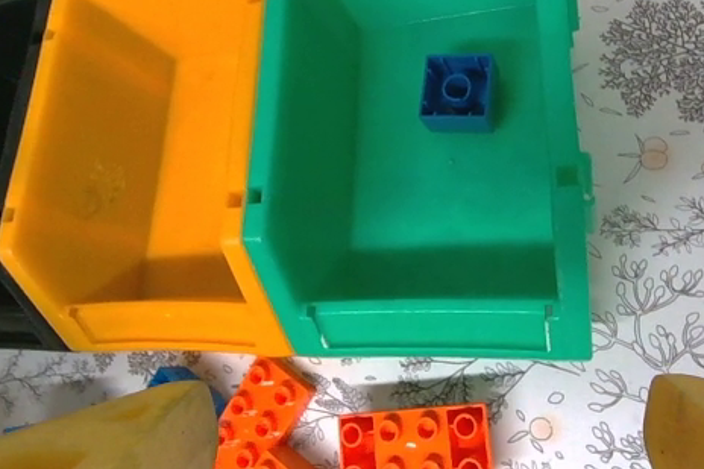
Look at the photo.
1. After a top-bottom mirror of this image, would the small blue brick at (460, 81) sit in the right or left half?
Right.
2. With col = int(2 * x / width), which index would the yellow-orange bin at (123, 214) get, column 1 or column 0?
Column 0.
